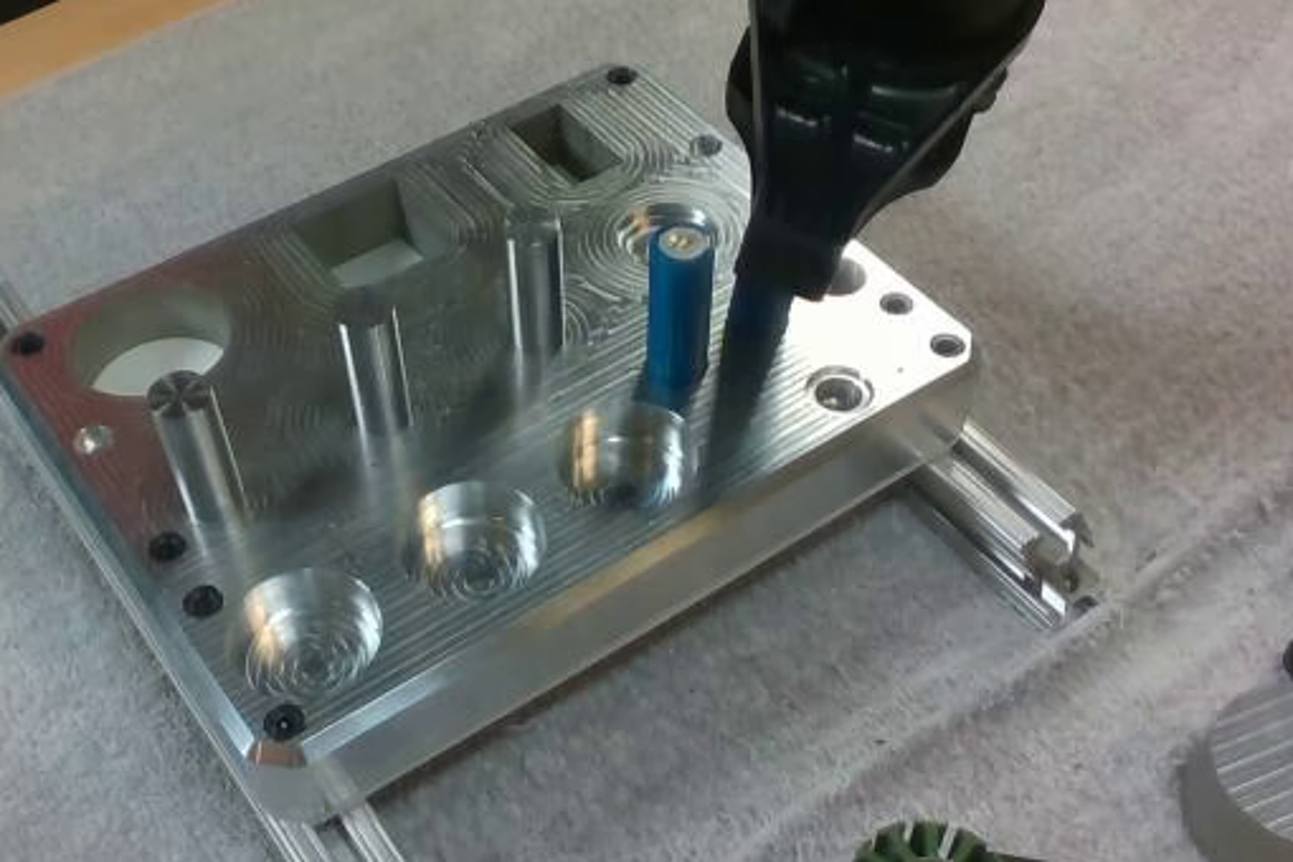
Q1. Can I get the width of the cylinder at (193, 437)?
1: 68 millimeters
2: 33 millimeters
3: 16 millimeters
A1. 3

